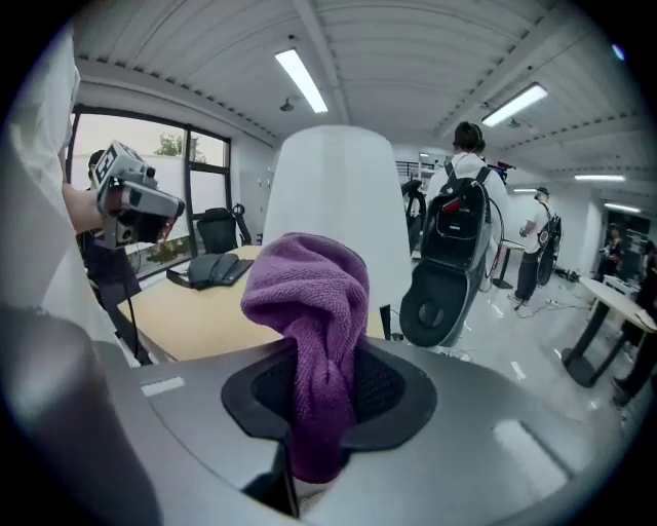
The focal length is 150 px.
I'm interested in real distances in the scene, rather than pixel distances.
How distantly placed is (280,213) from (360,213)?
7.4 centimetres

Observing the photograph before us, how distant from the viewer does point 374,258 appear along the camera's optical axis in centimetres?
13.2

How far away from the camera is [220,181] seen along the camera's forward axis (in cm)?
239.4

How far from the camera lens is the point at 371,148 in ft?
0.41

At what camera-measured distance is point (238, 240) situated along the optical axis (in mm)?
2040

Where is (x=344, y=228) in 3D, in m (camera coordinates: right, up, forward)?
(0.012, 0.025, 0.126)

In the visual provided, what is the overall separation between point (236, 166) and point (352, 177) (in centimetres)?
340.0

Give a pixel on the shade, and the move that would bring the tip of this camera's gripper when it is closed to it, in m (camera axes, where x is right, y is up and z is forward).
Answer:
(329, 186), offset (0.006, 0.115, 0.018)

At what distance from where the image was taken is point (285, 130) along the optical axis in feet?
9.41

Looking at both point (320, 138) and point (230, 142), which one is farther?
point (230, 142)

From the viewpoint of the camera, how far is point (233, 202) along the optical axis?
2676mm

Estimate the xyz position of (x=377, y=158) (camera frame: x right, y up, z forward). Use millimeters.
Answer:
(44, 94, 127)

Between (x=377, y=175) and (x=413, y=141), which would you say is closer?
(x=377, y=175)

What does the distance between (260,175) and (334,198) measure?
10.189 ft

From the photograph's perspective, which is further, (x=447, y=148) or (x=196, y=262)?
(x=447, y=148)

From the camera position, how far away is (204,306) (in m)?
0.42

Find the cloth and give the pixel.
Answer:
(313,308)

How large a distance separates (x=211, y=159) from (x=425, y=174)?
13.068 ft

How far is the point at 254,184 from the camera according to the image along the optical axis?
2.56 meters
